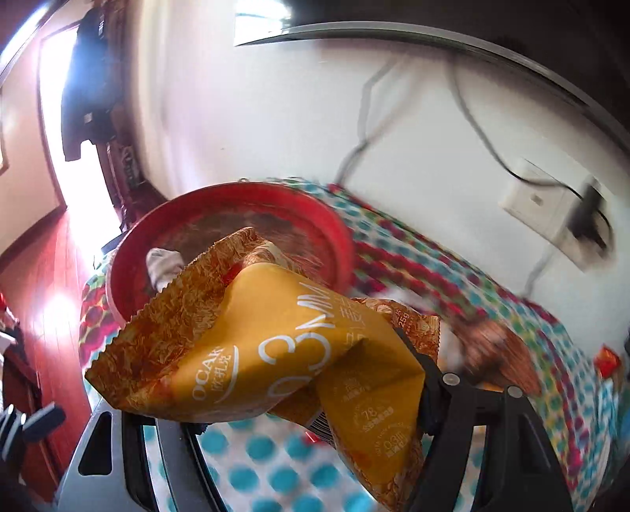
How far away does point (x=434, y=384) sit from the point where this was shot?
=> 0.07 m
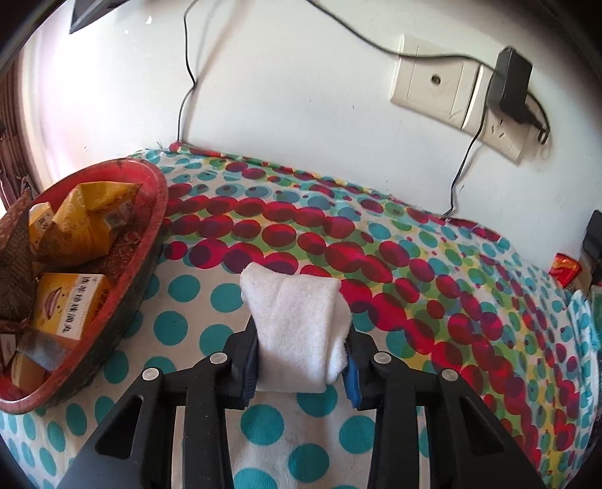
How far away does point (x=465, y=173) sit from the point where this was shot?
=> 0.21 m
